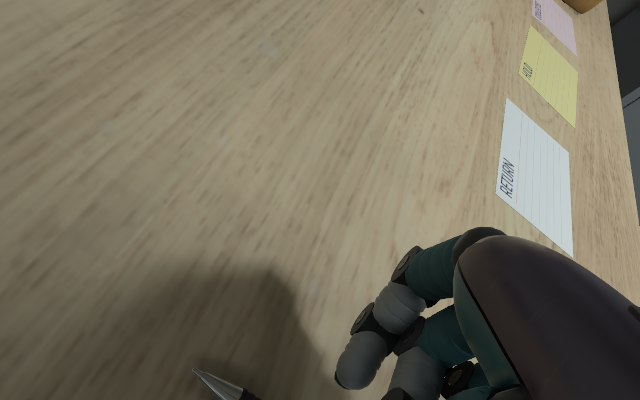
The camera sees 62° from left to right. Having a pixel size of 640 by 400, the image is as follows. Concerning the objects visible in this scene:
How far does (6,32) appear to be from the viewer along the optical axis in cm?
20.6

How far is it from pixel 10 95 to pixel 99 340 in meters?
0.097

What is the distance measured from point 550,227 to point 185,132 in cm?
26.7

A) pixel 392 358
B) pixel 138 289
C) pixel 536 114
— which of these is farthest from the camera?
pixel 536 114

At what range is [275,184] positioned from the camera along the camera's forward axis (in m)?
0.246

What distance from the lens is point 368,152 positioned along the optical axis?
298 mm

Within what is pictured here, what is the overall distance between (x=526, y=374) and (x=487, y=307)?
0.020m

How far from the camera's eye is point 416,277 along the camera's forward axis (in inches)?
6.62

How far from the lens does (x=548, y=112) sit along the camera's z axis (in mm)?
479

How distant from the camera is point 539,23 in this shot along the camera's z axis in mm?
598

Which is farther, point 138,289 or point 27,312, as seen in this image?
point 138,289

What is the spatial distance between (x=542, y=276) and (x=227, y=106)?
18.1 cm

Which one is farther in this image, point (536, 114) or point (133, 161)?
point (536, 114)

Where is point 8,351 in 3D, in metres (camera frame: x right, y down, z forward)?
(-0.090, 0.044, 0.153)

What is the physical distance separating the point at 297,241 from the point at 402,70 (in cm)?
18.3

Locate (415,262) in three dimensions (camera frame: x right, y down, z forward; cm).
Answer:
(3.1, 2.0, 17.0)

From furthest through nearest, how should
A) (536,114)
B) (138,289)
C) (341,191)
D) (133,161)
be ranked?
(536,114) > (341,191) > (133,161) > (138,289)

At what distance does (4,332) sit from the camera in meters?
0.155

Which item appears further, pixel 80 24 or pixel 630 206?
pixel 630 206

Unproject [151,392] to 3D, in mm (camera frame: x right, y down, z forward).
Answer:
(-54, 62, 170)

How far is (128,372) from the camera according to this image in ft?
0.554

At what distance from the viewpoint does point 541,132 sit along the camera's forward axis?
0.447 metres

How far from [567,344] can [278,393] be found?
5.02 inches
